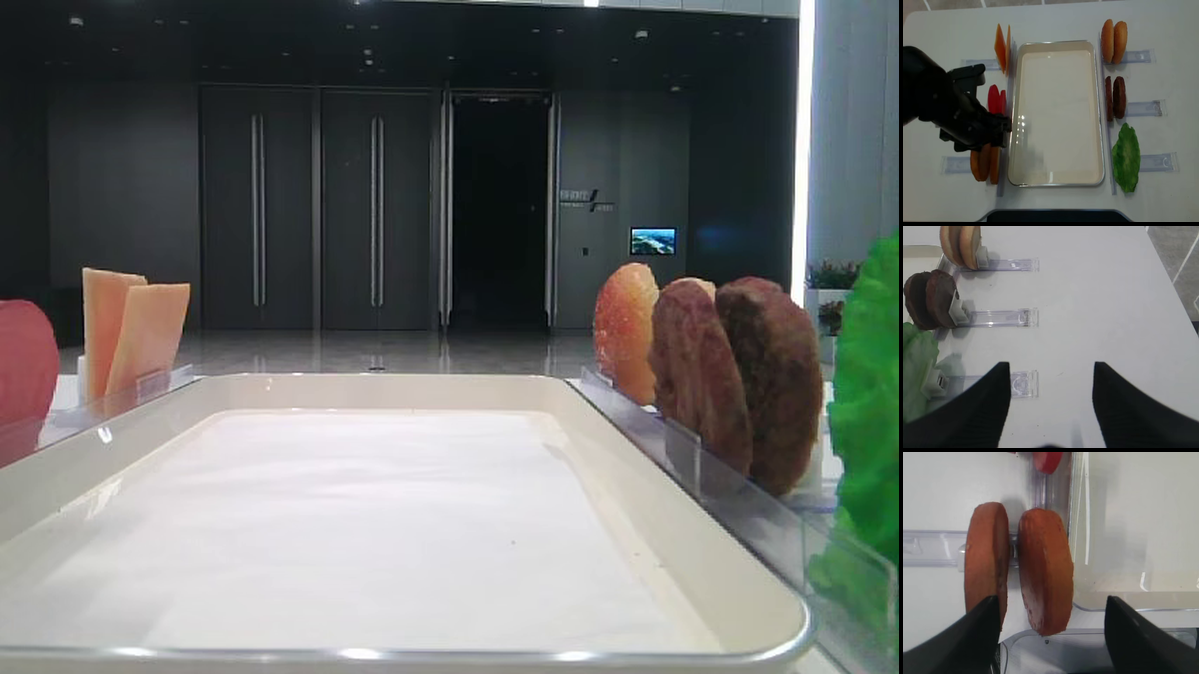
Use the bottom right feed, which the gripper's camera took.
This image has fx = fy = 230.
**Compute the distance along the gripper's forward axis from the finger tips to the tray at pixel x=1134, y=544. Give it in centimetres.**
The tray at pixel x=1134, y=544: 11.7 centimetres.

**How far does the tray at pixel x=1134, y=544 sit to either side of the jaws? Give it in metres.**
Around 0.085 metres to the right.

